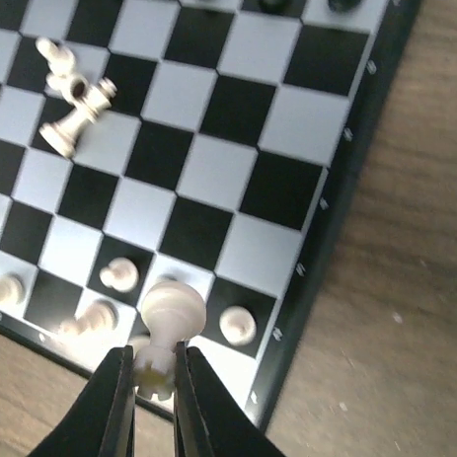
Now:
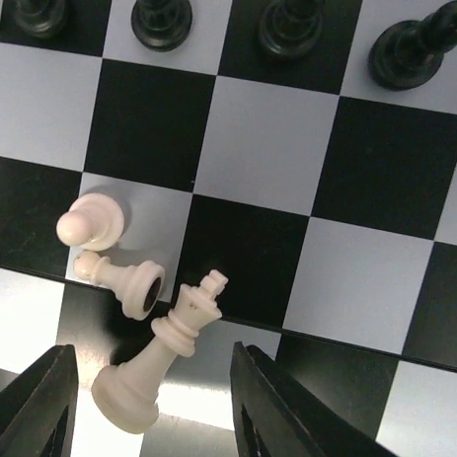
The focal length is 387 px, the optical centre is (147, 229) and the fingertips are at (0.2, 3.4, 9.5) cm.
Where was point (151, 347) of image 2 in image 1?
[74, 116]
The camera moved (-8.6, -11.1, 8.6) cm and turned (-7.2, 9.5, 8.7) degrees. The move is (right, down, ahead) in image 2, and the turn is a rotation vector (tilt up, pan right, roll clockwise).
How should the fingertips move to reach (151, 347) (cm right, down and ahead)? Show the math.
In image 1: (74, 116)
Lens distortion: small
Without the rotation = (74, 116) rotated by (7.2, -9.5, -8.7) degrees = (-22, 72)
Shift in y = 72 − 347 = -275 px
Pixels from centre = 72 − 229 = -157 px
Depth = (focal length × move down − pixels from centre × move ahead) ÷ shift = (387 × (-11.1) − (-157) × 8.6) ÷ (-275) = (-4295.7 − (-1350.2)) ÷ (-275) = -2945.5 ÷ (-275) = 10.7 cm
Right of the camera = (x − centre x) × depth ÷ focal length = (151 − 147) × 10.7 ÷ 387 = 0.1 cm
Down from the camera = (y − centre y) × depth ÷ focal length = (347 − 229) × 10.7 ÷ 387 = 3.3 cm
Offset = (right, down, depth) − fingertips = (0.1, 3.3, 10.7) − (0.2, 3.4, 9.5) = (-0.1, -0.1, 1.2) cm
Is that point where the fingertips would close? maybe
